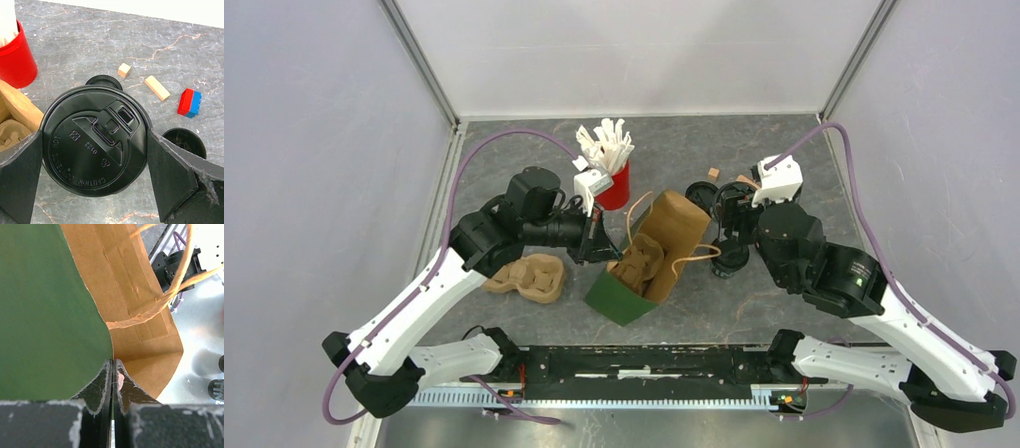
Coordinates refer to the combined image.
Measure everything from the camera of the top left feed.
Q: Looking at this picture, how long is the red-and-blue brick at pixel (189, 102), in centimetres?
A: 7.2 centimetres.
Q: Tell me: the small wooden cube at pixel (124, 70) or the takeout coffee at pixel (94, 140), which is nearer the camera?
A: The takeout coffee.
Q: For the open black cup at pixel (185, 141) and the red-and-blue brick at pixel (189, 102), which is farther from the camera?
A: The red-and-blue brick.
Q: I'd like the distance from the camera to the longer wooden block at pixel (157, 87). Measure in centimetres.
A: 53.5 centimetres.
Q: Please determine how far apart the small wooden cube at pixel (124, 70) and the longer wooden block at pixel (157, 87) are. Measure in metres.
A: 0.100 metres.
